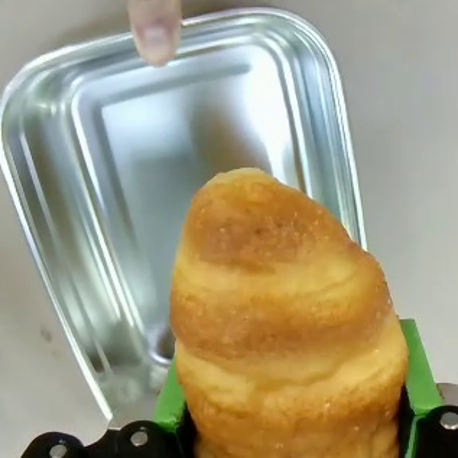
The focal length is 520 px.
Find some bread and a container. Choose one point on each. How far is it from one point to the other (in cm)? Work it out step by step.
Bread: pixel (294, 354), depth ≈ 9.9 cm
Container: pixel (110, 139), depth ≈ 22.7 cm
Offset in the image plane ≈ 9.6 cm
Depth offset = 22.7 - 9.9 = 12.8 cm
Straight-line distance = √(offset in the image plane² + depth offset²) = √(9.6² + 12.8²) = 16.0 cm
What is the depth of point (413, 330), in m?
0.132
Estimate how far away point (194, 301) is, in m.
0.102
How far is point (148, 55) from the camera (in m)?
0.162
